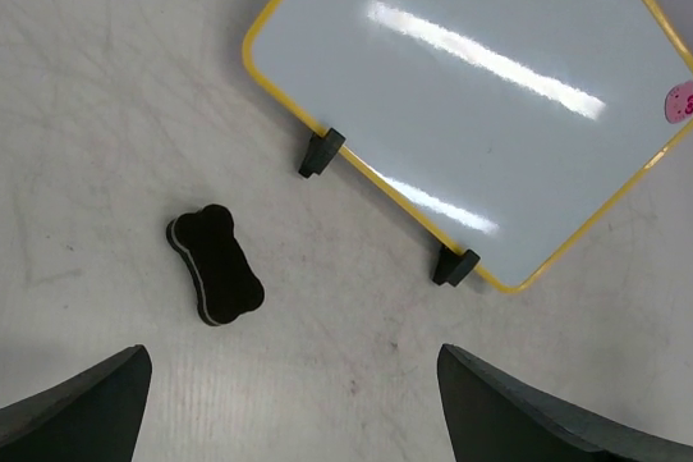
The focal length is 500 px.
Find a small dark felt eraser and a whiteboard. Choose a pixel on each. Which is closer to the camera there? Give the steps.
Small dark felt eraser: at (228, 287), depth ≈ 30.5 cm
Whiteboard: at (504, 108), depth ≈ 35.6 cm
Depths: 30.5 < 35.6
Answer: small dark felt eraser
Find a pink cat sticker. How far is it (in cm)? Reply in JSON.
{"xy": [683, 99], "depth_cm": 36.6}
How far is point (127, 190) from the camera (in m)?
0.300
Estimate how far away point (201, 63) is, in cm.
33.4
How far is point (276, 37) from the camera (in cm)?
31.9
